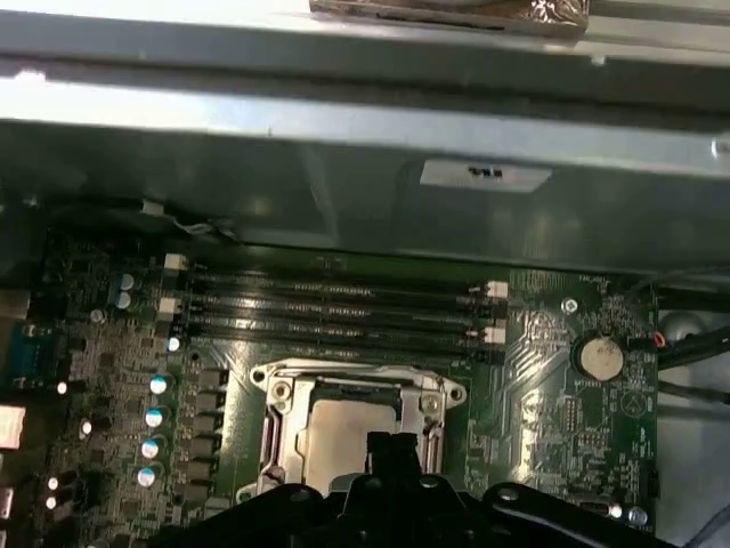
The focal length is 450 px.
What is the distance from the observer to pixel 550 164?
0.102 metres

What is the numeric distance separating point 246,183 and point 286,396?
107 millimetres

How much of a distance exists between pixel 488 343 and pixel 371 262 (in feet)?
0.217

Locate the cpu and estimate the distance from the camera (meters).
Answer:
[343,434], 0.204 meters

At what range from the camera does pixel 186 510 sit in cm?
20.8

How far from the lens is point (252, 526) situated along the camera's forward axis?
0.097m

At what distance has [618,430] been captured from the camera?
0.694 ft

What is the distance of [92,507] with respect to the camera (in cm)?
20.8

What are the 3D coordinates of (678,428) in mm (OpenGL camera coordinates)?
(159, -75, -225)

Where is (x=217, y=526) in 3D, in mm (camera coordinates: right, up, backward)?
(-31, -53, -96)

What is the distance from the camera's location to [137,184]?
0.508ft

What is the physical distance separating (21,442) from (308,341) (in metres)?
0.125

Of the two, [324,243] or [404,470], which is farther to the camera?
[324,243]

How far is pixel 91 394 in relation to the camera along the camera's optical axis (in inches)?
8.45

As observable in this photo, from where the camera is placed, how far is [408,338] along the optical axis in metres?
0.215

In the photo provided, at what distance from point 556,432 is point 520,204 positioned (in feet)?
0.428

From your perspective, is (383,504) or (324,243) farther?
(324,243)

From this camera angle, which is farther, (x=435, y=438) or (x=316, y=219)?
(x=435, y=438)
